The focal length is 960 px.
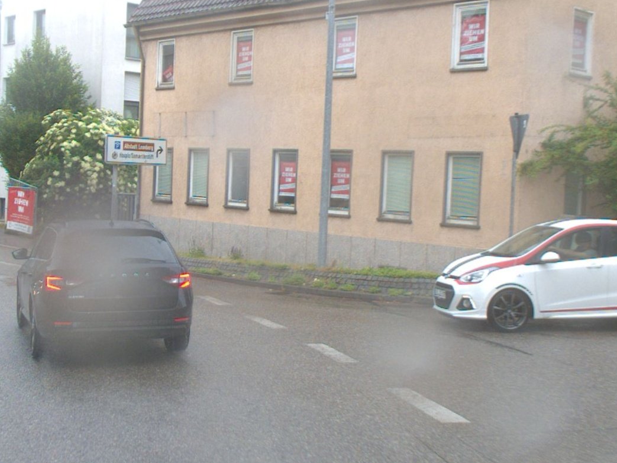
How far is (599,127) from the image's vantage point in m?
19.5

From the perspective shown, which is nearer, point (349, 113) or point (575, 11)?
point (575, 11)

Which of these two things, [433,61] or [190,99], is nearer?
[433,61]

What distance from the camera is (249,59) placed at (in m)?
25.4

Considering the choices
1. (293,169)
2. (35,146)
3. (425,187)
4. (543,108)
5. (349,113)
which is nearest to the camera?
(543,108)

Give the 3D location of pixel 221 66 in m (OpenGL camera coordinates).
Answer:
(-2.39, 4.32, -26.15)

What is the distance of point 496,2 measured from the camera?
2005 centimetres

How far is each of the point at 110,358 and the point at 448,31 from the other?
13.5 meters

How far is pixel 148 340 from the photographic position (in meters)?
9.69

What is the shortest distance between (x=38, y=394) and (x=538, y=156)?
13.7m

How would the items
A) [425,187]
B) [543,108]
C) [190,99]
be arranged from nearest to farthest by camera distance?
[543,108], [425,187], [190,99]

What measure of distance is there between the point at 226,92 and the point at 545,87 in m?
9.28

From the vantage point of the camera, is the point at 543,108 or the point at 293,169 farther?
the point at 293,169

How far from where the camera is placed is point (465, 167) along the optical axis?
20.8 m

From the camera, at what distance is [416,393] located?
28.5 ft

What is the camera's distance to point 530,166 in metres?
19.7

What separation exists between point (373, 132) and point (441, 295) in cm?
896

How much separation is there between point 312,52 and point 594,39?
656 cm

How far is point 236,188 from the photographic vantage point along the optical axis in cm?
2633

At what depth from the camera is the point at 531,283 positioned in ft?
44.1

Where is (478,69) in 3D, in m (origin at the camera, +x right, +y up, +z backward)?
(3.57, 3.24, -20.36)

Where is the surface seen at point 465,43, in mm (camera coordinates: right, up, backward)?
(3349, 3827, -20669)

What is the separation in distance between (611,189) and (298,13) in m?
8.60
